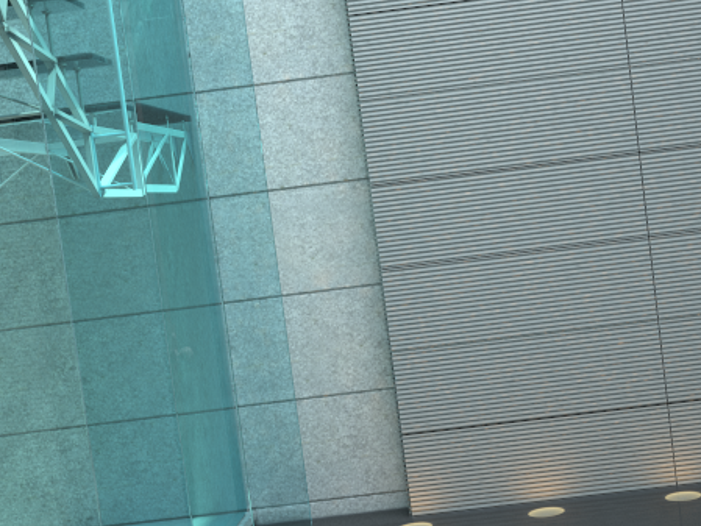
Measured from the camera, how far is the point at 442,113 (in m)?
5.06

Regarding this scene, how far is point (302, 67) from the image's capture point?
5.28 metres

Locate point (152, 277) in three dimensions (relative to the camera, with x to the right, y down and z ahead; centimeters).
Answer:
(-48, 4, 344)

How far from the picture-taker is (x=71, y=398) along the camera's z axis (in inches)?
133

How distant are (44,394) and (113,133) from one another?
2.19 ft

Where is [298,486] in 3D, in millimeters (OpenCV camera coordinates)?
(-162, 708, 4393)

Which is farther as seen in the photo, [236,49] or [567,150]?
[567,150]

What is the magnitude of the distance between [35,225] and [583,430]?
249cm

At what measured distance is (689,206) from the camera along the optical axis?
4.99 m

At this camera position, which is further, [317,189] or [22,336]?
[317,189]

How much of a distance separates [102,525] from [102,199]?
0.81 metres

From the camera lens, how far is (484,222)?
5060mm

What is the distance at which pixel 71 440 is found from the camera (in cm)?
334

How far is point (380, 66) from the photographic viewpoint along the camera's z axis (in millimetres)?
5065

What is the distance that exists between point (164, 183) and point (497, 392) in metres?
2.05

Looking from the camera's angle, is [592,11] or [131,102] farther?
[592,11]

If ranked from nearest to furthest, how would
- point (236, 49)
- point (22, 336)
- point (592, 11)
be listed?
point (22, 336) < point (236, 49) < point (592, 11)

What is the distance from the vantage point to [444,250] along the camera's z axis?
200 inches

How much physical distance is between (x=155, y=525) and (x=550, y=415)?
6.63 ft

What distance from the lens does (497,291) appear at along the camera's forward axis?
507 cm

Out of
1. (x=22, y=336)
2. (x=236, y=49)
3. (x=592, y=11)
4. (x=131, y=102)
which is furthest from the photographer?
(x=592, y=11)

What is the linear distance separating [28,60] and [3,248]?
1.88 ft

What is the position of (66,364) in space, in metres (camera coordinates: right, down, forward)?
(-0.68, 0.25, 3.38)
